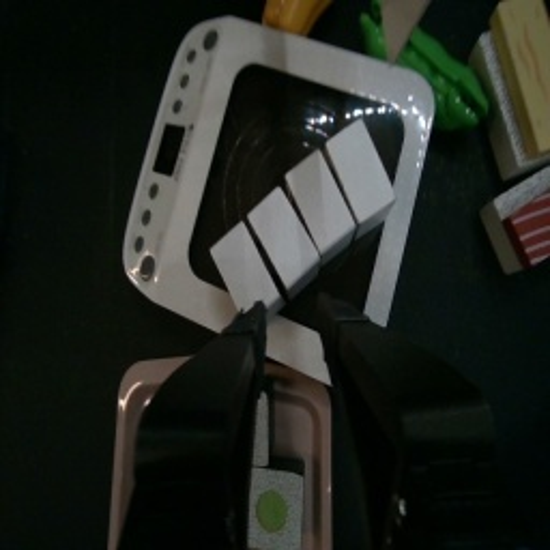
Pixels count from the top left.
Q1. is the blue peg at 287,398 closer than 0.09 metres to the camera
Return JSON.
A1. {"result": null}

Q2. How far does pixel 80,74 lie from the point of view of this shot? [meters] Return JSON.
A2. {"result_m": 0.269}

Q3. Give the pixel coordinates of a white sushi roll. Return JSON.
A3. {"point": [312, 215]}

